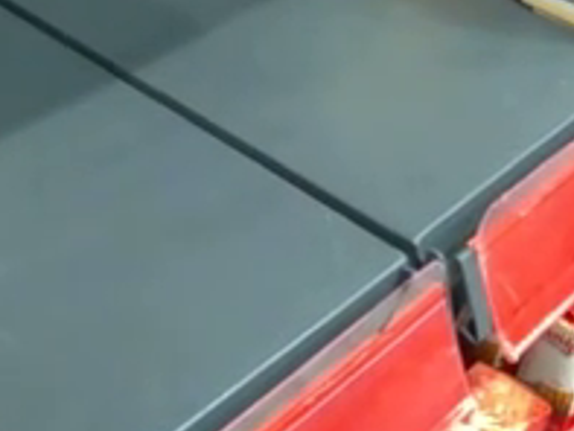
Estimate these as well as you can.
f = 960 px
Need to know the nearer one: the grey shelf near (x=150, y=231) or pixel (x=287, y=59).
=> Of the two, the grey shelf near (x=150, y=231) and pixel (x=287, y=59), the one nearest the camera is the grey shelf near (x=150, y=231).
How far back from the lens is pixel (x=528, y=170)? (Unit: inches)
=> Looking through the camera, pixel (x=528, y=170) is about 11.7 inches away.
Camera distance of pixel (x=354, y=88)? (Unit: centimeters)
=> From the lens, pixel (x=354, y=88) is about 32.0 centimeters away.
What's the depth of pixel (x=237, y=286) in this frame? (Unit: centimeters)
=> The camera is separated from pixel (x=237, y=286) by 25.0 centimeters.
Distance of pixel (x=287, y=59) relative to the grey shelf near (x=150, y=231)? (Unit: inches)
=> The grey shelf near (x=150, y=231) and pixel (x=287, y=59) are 3.7 inches apart.
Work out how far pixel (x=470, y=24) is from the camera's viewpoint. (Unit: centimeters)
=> In this image, the depth of pixel (x=470, y=24) is roughly 35.0 centimeters.
